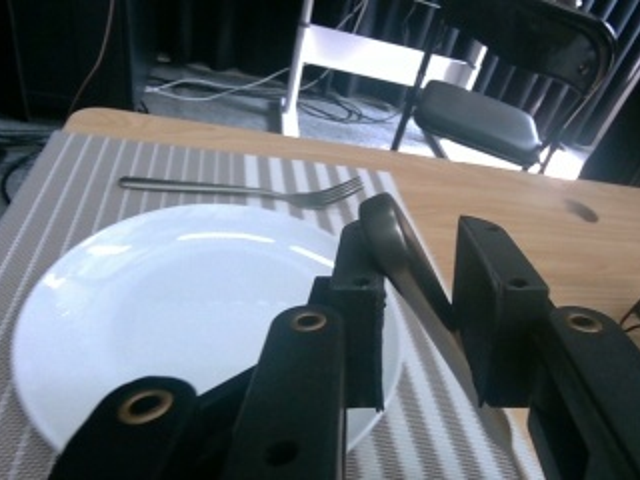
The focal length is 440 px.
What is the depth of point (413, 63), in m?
1.833
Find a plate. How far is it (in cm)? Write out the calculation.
Location: (157, 303)
Opposite edges: (13, 366), (332, 238)
Apparent span = √((332 − 13)² + (366 − 238)²) = 344 px
Real span ≈ 19.4 cm
Distance = focal length × real span ÷ apparent span = 440 × 19.4 ÷ 344 = 24.8 cm
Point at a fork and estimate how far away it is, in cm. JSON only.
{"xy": [317, 199], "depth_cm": 38.7}
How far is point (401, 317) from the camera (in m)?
0.309
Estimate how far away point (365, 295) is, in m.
0.078
